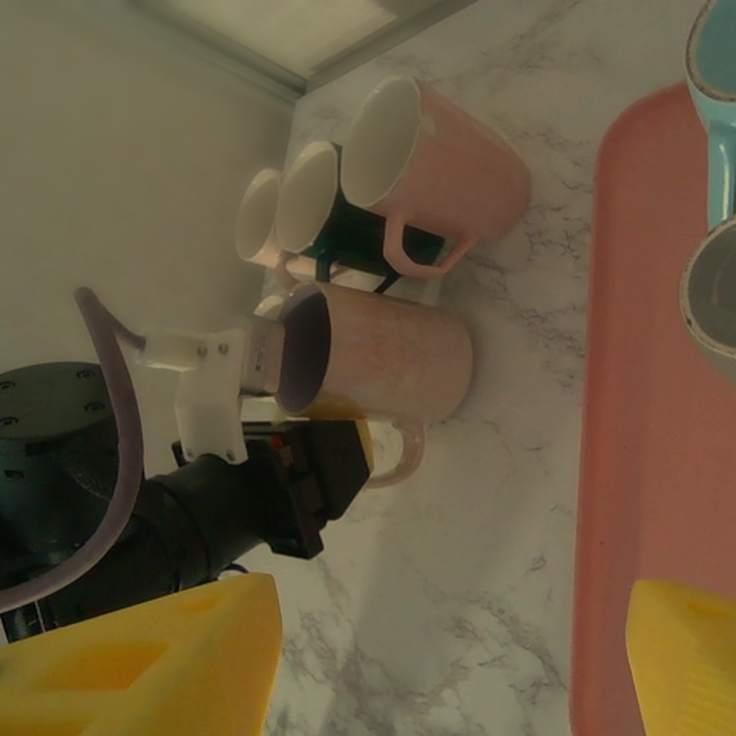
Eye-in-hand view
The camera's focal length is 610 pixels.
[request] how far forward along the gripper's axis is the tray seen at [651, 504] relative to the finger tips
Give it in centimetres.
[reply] 19.5 cm
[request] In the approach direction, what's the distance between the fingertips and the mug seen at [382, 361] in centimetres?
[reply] 26.9 cm
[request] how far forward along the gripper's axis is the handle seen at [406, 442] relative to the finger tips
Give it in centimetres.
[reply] 30.2 cm
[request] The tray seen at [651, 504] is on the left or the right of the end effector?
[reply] Right
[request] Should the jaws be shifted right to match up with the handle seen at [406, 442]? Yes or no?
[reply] No
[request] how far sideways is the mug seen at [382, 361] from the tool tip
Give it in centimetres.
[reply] Left: 4.5 cm
